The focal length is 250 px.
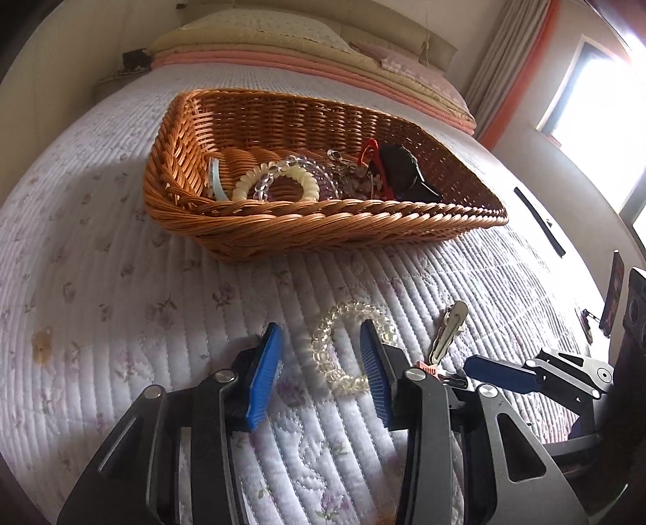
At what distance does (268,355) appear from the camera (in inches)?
3.73

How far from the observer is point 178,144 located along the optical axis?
0.107m

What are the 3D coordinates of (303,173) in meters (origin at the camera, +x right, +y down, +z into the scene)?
(-0.013, -0.062, 0.155)

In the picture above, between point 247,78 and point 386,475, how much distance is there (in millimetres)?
738

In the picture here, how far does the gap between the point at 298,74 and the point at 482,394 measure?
0.998m

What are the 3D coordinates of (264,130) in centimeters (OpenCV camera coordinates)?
(-5.6, -13.1, 20.8)

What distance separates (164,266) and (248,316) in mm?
59

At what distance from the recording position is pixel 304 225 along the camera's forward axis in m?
0.092

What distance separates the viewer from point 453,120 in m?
1.106

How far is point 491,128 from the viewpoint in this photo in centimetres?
144.0

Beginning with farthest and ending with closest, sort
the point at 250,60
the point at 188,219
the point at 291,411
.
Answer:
the point at 250,60 → the point at 291,411 → the point at 188,219

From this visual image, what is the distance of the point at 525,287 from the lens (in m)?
0.242

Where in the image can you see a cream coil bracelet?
(279, 178)

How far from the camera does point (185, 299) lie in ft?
0.385

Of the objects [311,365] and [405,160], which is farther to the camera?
[405,160]

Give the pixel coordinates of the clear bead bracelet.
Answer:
[343,347]

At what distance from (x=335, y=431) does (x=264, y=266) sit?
10.1cm

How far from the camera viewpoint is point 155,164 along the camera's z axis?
83 mm

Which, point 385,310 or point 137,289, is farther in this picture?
point 385,310
